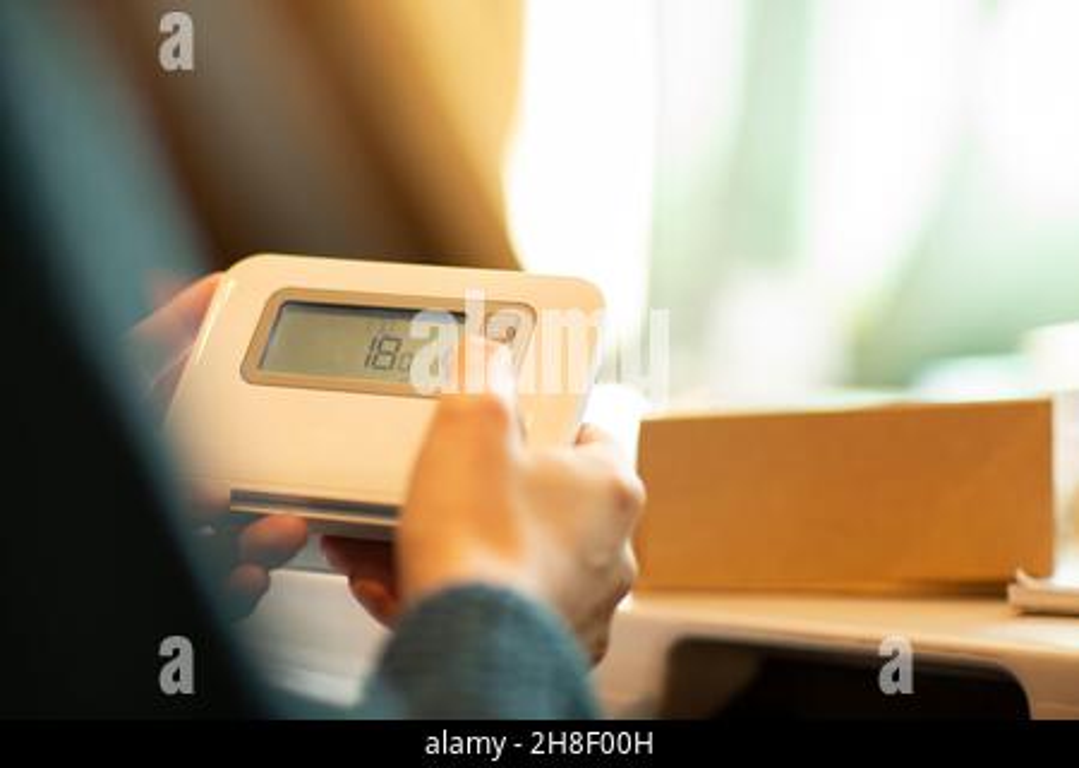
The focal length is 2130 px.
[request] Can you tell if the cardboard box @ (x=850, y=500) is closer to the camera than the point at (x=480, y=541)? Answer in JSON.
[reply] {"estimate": false}
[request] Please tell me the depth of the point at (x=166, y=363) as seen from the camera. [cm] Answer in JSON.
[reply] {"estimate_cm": 84}
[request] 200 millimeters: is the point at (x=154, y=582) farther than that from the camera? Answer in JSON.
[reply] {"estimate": true}
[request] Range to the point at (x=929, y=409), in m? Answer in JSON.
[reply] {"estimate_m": 0.97}
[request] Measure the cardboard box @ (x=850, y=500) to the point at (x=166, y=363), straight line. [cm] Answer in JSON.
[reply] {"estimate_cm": 33}
